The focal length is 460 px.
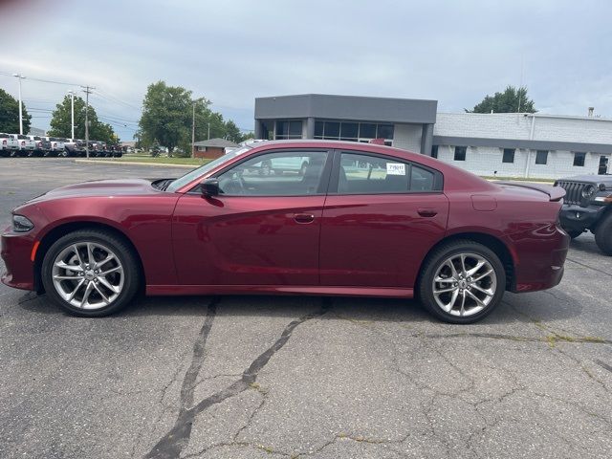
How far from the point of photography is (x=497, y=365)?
3381 millimetres

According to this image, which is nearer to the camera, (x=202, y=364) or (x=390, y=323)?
(x=202, y=364)

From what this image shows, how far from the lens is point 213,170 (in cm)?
402

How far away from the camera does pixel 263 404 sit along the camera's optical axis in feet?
9.10

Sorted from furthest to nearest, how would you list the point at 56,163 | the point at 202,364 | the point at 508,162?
the point at 508,162 > the point at 56,163 > the point at 202,364

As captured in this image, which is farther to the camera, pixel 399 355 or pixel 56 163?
pixel 56 163

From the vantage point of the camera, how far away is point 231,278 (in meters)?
3.96

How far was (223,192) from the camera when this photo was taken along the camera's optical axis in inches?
156

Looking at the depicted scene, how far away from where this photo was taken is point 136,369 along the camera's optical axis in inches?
123

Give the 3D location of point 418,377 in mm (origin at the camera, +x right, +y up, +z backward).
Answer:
(771, -1014, -3158)

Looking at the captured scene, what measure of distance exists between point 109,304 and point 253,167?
1.70 metres

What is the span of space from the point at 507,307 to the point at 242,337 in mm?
2746

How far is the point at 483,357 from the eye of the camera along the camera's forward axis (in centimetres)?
352

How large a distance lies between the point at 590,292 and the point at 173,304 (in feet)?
15.2

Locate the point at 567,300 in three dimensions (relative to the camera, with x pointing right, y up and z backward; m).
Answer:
(2.82, -0.77, -4.96)

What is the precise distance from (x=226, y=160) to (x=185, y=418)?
225 centimetres

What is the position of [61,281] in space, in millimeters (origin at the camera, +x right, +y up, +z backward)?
(-2085, -445, -3928)

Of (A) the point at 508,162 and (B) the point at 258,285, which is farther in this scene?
(A) the point at 508,162

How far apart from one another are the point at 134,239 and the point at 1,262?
101 inches

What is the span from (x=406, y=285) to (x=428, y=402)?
1.36m

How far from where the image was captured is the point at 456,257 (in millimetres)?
4051

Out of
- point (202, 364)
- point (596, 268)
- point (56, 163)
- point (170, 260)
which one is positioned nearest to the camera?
point (202, 364)

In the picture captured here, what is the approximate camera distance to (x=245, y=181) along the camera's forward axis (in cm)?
402
